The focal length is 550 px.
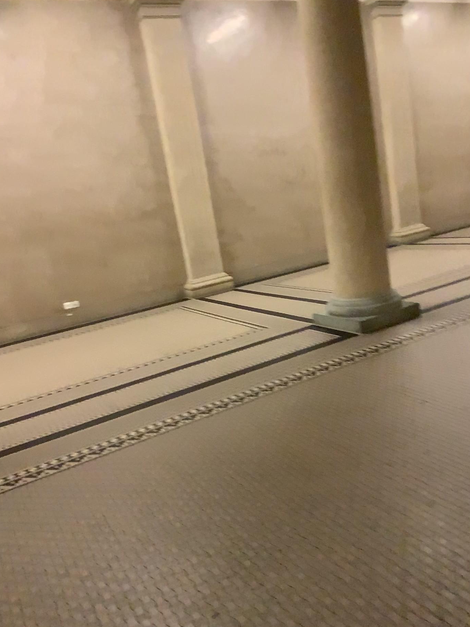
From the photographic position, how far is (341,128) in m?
4.70

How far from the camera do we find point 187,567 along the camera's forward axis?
7.04 ft

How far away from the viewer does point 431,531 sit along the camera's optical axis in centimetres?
211

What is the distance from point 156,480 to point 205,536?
612 millimetres

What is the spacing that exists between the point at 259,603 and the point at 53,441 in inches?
82.6

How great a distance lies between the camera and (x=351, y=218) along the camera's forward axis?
16.0 ft

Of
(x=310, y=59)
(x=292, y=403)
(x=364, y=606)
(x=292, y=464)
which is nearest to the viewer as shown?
(x=364, y=606)

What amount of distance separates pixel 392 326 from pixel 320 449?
2225 millimetres

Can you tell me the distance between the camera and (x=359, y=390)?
3577 millimetres

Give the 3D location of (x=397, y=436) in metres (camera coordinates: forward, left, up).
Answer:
(2.88, -0.86, -0.65)

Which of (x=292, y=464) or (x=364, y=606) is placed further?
(x=292, y=464)

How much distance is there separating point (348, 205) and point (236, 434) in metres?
2.54

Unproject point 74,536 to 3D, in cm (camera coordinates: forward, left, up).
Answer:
(248, 72, -101)

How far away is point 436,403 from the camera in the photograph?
3.21m

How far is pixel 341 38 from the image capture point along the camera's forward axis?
4.57 metres

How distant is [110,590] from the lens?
82.3 inches

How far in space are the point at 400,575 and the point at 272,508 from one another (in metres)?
0.67

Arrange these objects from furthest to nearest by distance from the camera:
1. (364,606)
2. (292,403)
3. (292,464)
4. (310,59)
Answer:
(310,59), (292,403), (292,464), (364,606)

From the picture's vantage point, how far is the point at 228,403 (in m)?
3.75

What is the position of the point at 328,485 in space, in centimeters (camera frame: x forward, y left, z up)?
(254, -43, -80)

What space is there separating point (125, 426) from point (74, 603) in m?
1.62

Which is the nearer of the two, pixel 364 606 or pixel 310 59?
pixel 364 606

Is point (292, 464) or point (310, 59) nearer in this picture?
point (292, 464)
